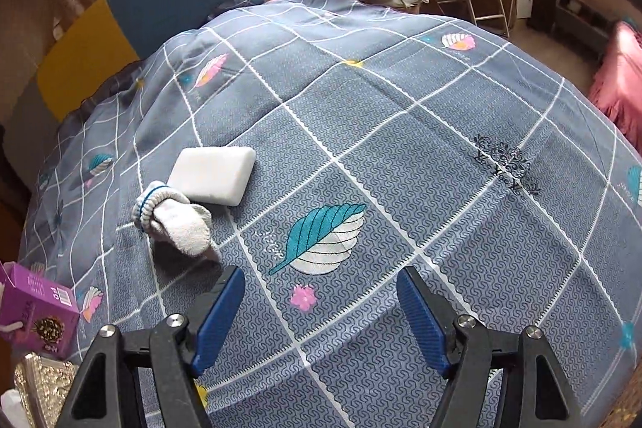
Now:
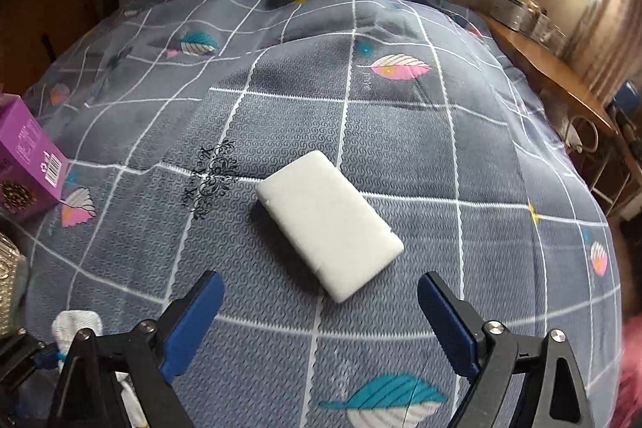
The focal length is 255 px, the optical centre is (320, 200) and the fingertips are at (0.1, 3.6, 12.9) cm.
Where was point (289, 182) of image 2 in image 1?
[176, 172]
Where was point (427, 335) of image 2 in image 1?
[309, 180]
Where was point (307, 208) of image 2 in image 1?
[191, 175]
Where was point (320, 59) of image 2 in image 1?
[165, 107]
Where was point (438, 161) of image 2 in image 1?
[256, 95]
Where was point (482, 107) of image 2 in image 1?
[274, 43]
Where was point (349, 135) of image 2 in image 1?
[199, 129]
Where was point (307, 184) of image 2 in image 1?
[186, 166]
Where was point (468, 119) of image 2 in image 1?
[266, 58]
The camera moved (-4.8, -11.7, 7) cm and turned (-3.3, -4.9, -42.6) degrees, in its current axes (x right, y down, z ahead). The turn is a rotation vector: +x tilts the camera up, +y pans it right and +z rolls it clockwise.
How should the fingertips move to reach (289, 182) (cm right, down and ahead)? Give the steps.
Match in image 1: (176, 172)
Lens distortion: too large to triangulate
Depth by eye ≈ 17.5 cm
Right of the camera = (x - centre x) · depth / focal length = (289 - 320) · 17.5 / 255 = -2.1 cm
Down from the camera = (y - centre y) · depth / focal length = (182 - 200) · 17.5 / 255 = -1.2 cm
From the fingertips = (right, down, depth) - fingertips = (-2.1, -1.2, 17.5) - (0.1, 3.6, 12.9) = (-2.2, -4.8, 4.6) cm
Between the fingers? no
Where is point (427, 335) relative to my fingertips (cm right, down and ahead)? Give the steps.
Match in image 1: (309, 180)
Lens distortion: too large to triangulate
Depth by eye ≈ 14.6 cm
Right of the camera ≈ 7.4 cm
Down from the camera ≈ 9.3 cm
From the fingertips = (right, down, depth) - fingertips = (7.4, 9.3, 14.6) - (0.1, 3.6, 12.9) = (7.3, 5.7, 1.7) cm
Between the fingers? no
